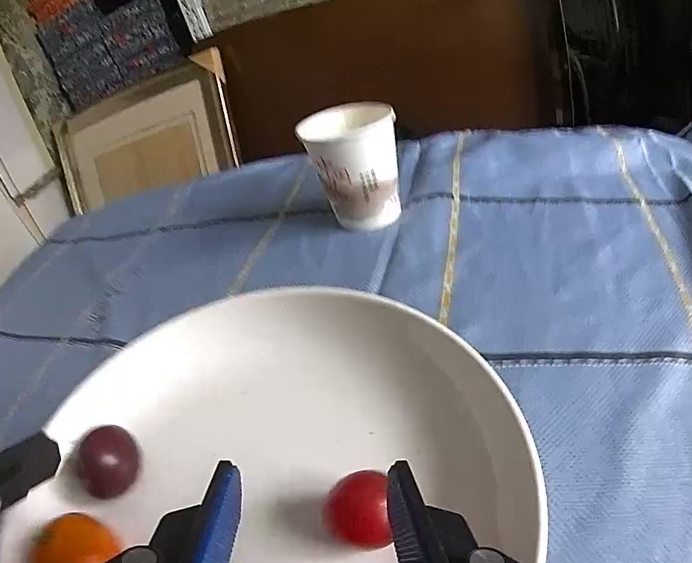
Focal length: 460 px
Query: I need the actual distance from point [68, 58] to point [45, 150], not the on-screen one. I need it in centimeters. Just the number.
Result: 34.2
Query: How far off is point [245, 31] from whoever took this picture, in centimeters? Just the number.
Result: 107.5
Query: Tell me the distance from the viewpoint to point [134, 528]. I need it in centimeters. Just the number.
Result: 18.7
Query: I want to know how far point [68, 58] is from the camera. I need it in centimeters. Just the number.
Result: 124.8
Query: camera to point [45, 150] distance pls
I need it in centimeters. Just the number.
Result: 130.2
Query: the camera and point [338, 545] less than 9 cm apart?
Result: No.
